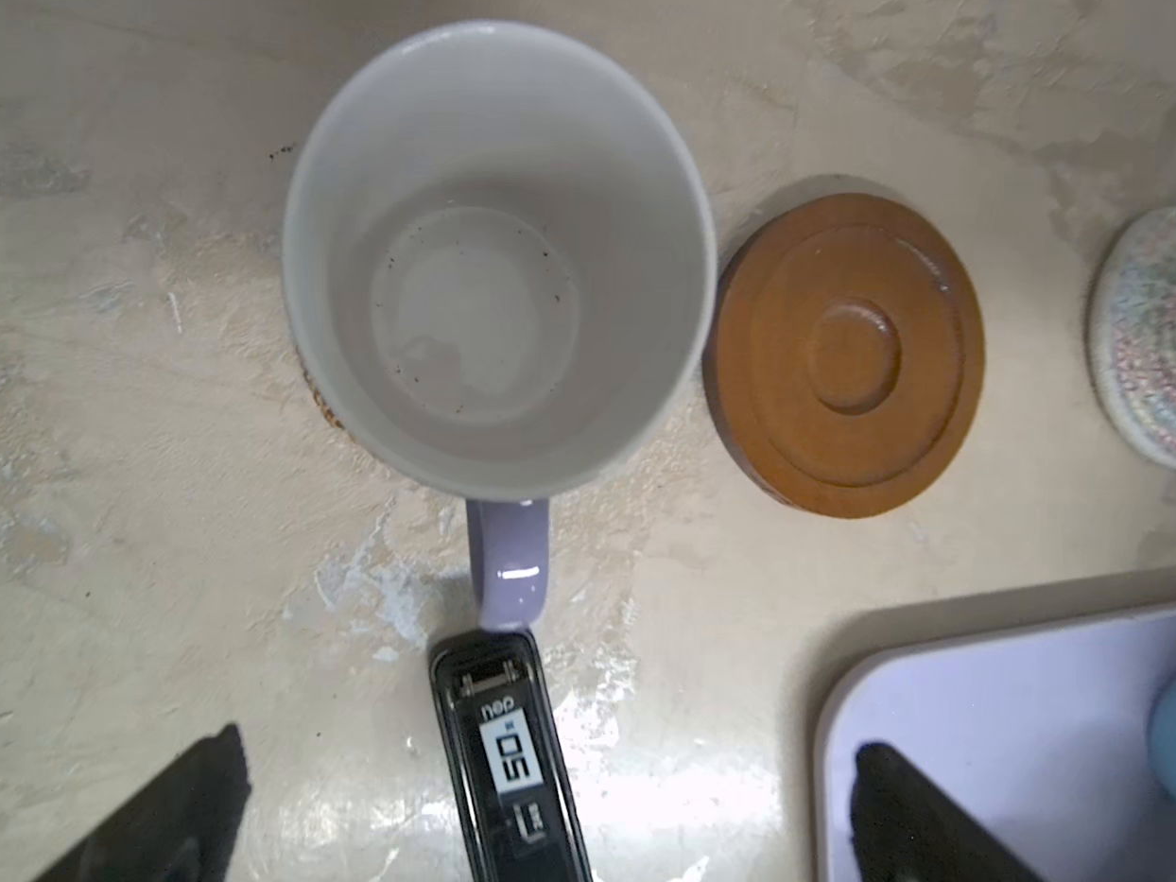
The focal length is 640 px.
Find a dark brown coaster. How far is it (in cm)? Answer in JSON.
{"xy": [848, 327], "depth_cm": 23.5}
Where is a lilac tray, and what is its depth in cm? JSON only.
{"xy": [1011, 713], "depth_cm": 25.6}
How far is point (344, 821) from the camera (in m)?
0.213
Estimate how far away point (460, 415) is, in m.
0.215
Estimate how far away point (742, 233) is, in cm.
23.3
